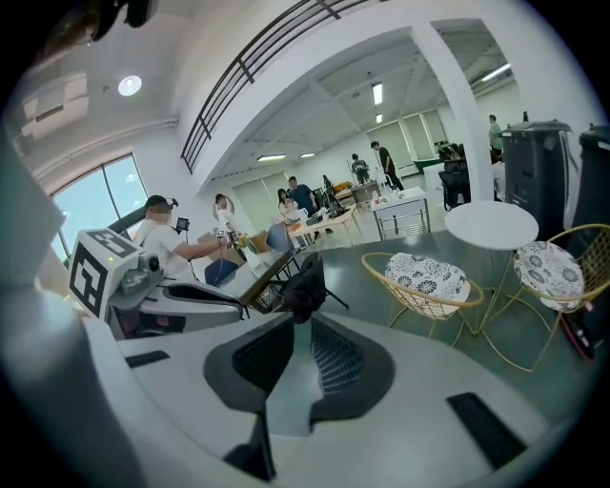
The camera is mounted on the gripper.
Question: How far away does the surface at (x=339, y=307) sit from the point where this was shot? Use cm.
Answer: Roughly 134.1cm.

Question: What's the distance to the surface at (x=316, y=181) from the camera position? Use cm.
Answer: Roughly 589.9cm.

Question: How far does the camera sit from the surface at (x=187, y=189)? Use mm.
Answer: Roughly 3455mm.

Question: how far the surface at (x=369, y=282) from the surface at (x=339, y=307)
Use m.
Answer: Roughly 0.406m.

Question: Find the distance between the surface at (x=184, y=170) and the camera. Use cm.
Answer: Roughly 338.3cm.

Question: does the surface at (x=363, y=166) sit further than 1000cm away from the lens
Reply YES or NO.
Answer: NO.

